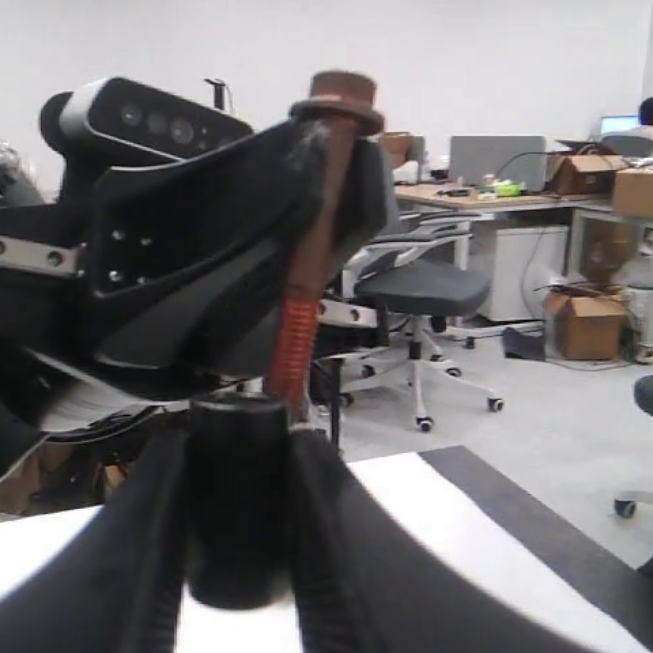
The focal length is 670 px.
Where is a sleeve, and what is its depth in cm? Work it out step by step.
Pixel: (237, 497)
Endpoints: (237, 392), (237, 610)
Size in pixels = 610 - 392 = 218 px
Physical size ≈ 3.5 cm
Distance from the camera = focal length · physical size / size in pixels = 670 · 3.5 / 218 = 10.8 cm
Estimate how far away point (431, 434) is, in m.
2.524
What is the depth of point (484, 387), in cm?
283.2
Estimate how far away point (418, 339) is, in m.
2.939
